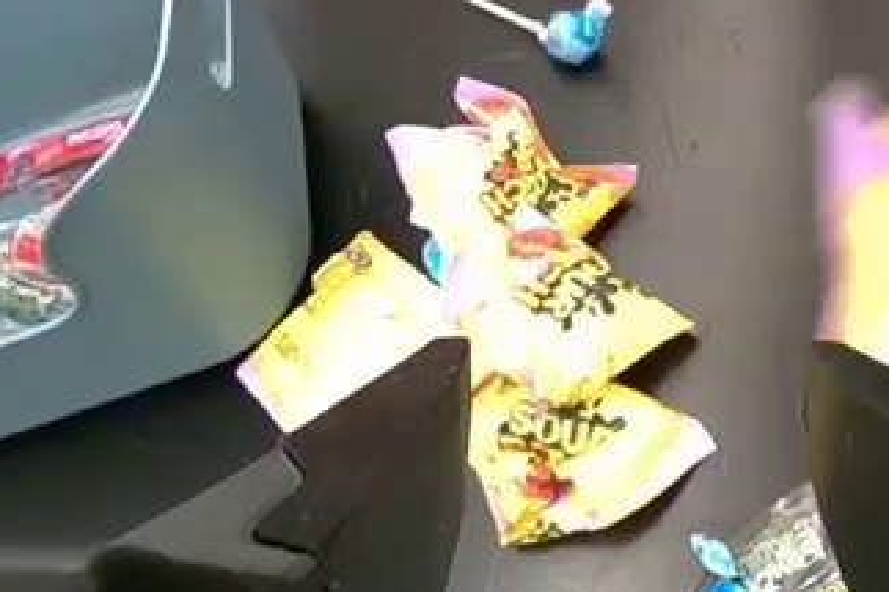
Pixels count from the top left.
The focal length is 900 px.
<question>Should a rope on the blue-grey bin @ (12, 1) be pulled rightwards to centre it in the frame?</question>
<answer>Yes</answer>
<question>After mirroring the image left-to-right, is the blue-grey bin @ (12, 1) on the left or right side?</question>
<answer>Right</answer>
